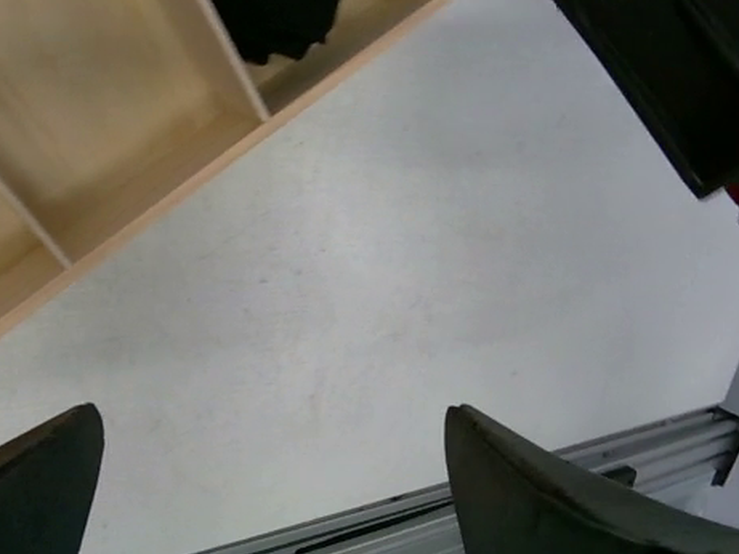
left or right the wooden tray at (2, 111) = left
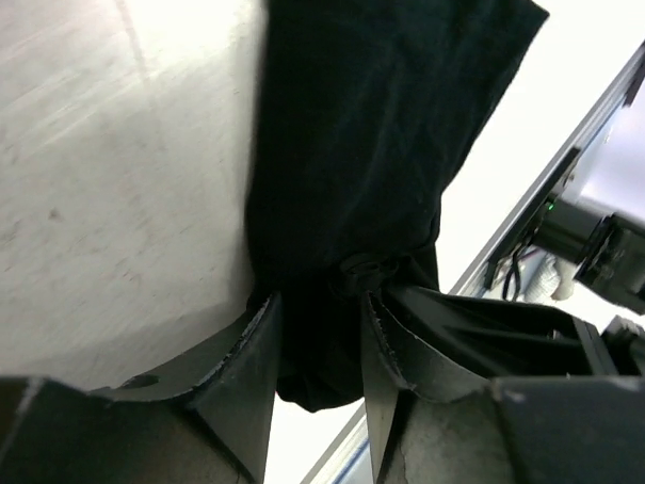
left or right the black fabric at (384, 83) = right
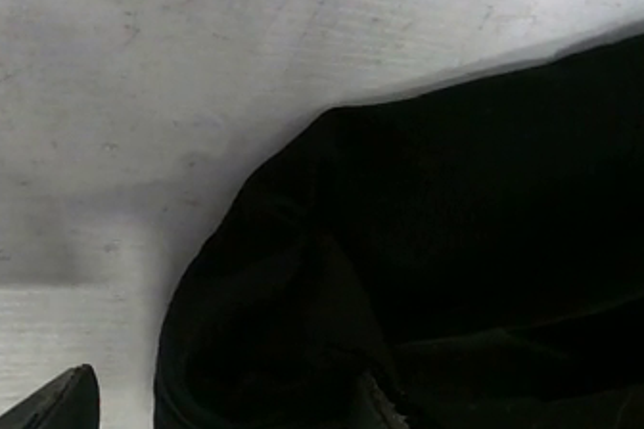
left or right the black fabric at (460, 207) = right
